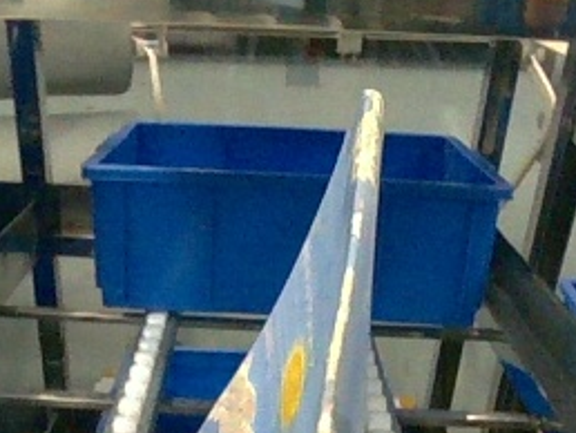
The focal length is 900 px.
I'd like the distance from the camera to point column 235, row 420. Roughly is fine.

6 in

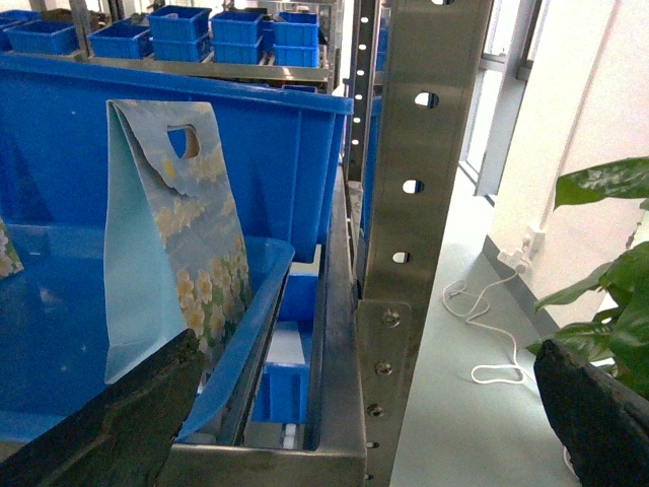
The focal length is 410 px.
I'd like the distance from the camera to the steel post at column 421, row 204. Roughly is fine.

10 in

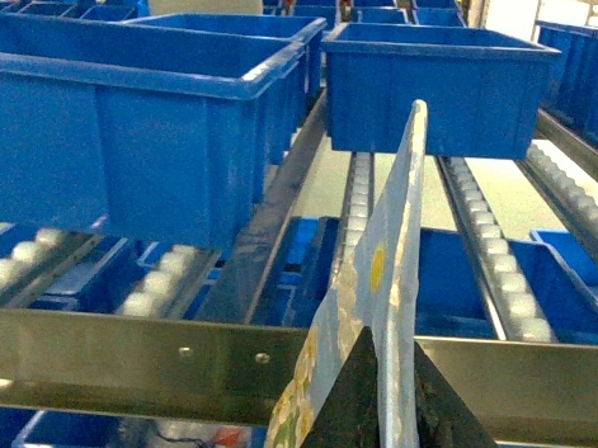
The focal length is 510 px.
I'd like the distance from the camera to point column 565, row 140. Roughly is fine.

34 in

